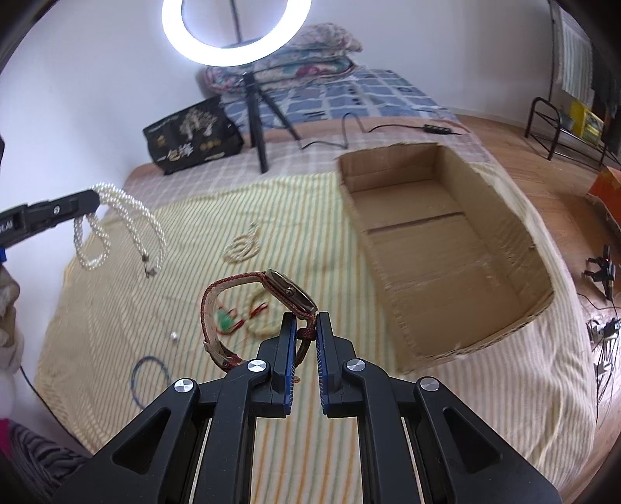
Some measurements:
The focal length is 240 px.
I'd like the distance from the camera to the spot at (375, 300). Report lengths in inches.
Approximately 8.9 inches
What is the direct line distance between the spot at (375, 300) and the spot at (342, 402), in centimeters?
Approximately 17.1 centimeters
